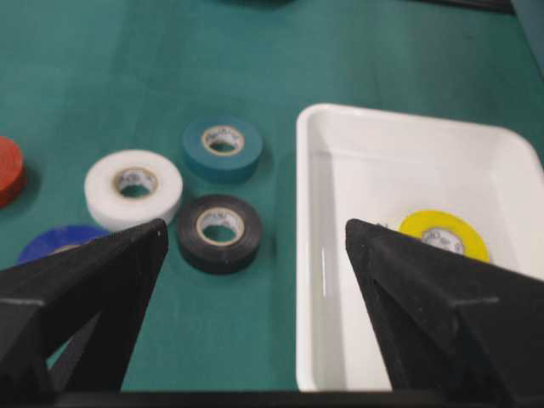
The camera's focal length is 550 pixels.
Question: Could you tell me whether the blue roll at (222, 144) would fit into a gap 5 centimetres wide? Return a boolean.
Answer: False

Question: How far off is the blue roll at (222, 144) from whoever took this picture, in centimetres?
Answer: About 49.2 centimetres.

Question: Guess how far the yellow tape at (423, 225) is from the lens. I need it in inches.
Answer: I'd say 17.7 inches.

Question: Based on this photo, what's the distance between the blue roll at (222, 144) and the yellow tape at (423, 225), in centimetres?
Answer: It's about 18.7 centimetres.

